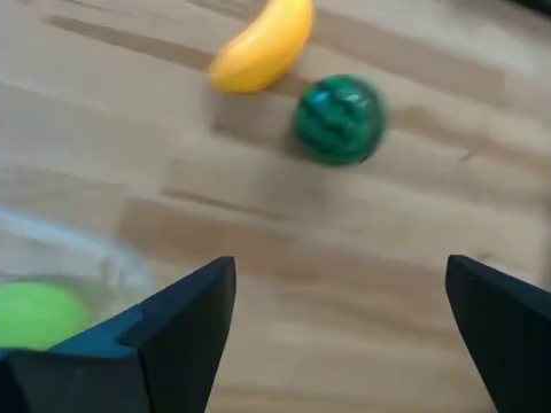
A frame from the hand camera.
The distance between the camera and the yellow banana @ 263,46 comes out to 10 inches.
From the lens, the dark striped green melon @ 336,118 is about 10 inches away.
